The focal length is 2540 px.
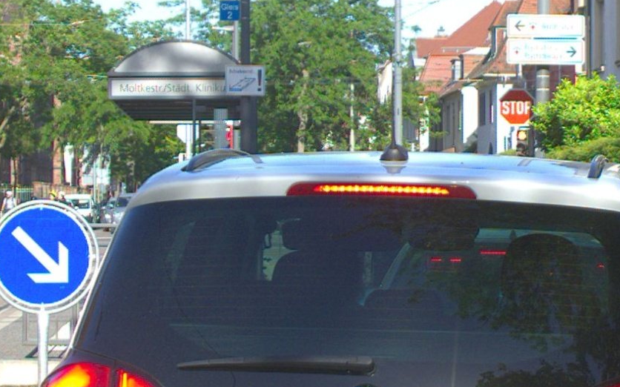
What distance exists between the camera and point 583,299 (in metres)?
5.88

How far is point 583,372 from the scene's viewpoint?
5862 millimetres

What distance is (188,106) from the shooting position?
117ft

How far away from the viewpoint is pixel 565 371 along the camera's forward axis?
5816 mm
